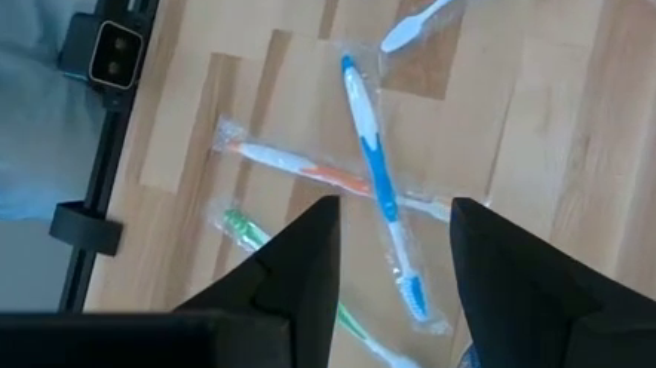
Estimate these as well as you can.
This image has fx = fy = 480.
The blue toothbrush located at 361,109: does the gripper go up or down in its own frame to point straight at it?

down

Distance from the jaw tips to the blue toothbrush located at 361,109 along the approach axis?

22 centimeters

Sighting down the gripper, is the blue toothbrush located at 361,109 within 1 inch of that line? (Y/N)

N

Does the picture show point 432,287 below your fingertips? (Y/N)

Y

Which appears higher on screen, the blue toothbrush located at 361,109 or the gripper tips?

the blue toothbrush located at 361,109

